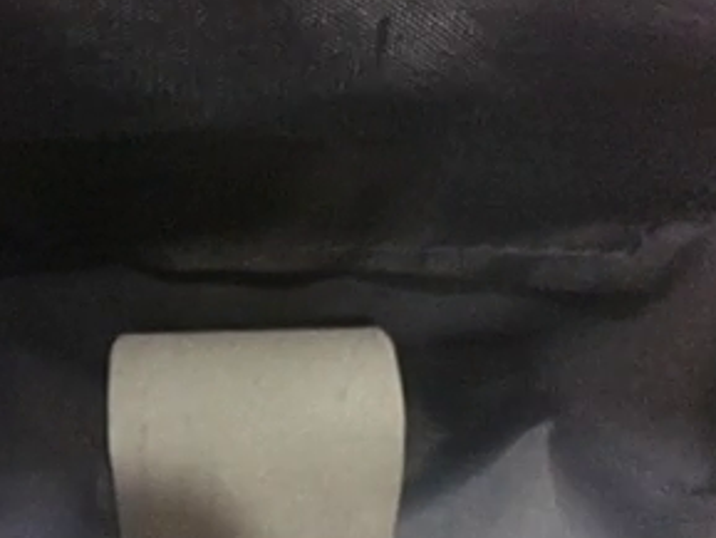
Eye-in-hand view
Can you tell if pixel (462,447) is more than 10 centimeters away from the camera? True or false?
true

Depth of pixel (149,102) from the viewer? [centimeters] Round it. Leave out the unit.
9

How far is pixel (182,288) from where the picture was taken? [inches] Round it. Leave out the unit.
5

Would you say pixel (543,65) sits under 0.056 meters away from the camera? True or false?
false

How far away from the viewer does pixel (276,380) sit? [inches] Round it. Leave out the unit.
5

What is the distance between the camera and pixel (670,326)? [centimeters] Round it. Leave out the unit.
15

